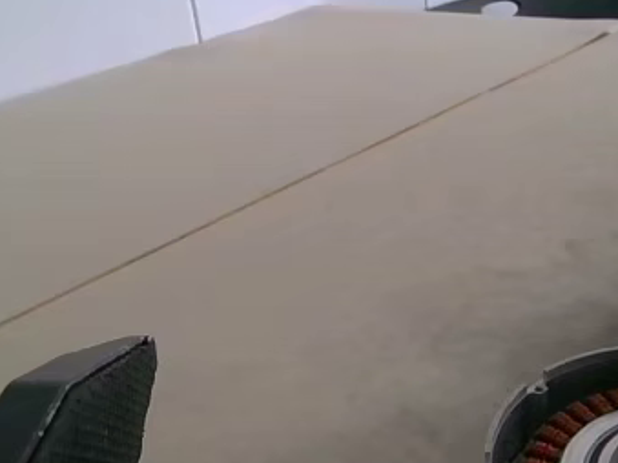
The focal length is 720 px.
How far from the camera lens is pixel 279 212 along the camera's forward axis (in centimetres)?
32.9

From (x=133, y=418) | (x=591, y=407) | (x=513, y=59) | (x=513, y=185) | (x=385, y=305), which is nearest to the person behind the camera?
(x=133, y=418)

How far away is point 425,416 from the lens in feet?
0.629

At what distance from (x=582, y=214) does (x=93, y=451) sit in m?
0.259

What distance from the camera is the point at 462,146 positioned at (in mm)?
380

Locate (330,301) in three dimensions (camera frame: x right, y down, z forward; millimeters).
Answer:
(8, 25, 255)

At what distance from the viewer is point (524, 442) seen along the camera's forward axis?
16.0 cm

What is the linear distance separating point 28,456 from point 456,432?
0.140 m

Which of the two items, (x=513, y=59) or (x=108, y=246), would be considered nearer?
(x=108, y=246)

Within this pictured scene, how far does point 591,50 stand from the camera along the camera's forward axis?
538 mm

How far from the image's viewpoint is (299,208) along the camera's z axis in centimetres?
33.1

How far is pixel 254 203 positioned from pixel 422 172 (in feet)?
0.272

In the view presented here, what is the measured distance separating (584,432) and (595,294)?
0.321ft

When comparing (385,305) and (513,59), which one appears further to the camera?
(513,59)

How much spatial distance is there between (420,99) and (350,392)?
29.8 centimetres

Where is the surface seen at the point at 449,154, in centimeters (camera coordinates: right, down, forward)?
(7.2, -3.9, 37.4)

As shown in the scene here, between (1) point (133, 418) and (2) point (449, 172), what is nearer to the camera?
(1) point (133, 418)

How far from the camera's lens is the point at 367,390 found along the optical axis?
20.6 centimetres

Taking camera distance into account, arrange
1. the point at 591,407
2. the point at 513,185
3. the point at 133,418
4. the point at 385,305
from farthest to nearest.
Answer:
the point at 513,185, the point at 385,305, the point at 591,407, the point at 133,418

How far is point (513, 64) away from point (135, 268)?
342mm

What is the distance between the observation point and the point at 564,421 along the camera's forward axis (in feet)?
0.505

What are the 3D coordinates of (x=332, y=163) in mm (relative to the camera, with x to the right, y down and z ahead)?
(13, -35, 382)

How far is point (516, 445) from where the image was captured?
0.160 meters
